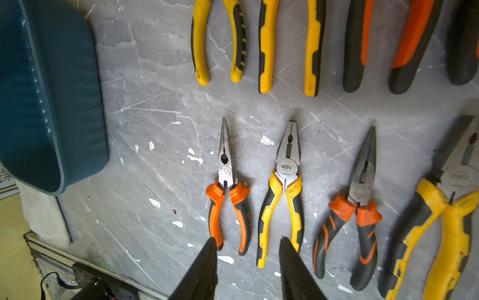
[request] The yellow-handled pliers near (200, 70) are on the left or the right of the end effector?
[A] right [B] left
[reply] B
[request] How far ahead of the fingertips, along the gripper's axis, is the yellow-handled pliers near (200, 70)?
[A] 21.3 cm [B] 12.9 cm
[reply] B
[request] In the camera's picture, would you move the gripper up or down to point at the yellow-handled pliers near (200, 70)?
[A] down [B] up
[reply] B
